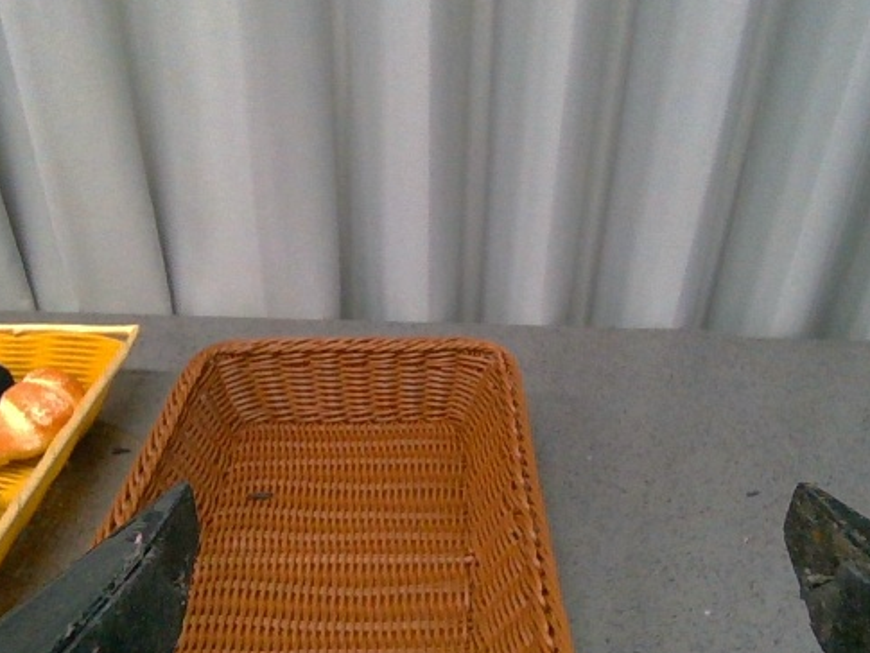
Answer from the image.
Is the brown basket at <375, 618> still farther away than 100 mm along the line the tool tip is pointing? True or false?
=> true
What horizontal-and-vertical displacement aligns the gripper with the brown basket at <375, 618>? Answer in millimetres.
=> left 33 mm; down 264 mm
